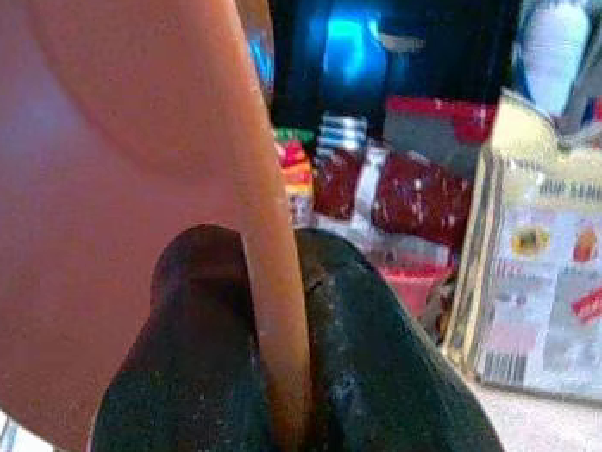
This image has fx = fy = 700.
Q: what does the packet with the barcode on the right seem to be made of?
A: it looks like shiny, thin plastic packaging.
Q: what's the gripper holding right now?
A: it's gripping the rim of an orange-pink dish that looks like a plate or bowl.
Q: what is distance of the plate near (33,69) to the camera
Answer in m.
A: Approximately 0.162 metres.
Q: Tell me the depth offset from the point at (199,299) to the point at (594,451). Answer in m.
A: Approximately 0.406 metres.
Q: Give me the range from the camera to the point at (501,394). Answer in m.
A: Approximately 0.548 metres.
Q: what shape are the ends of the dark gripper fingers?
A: they're rounded at the tips.
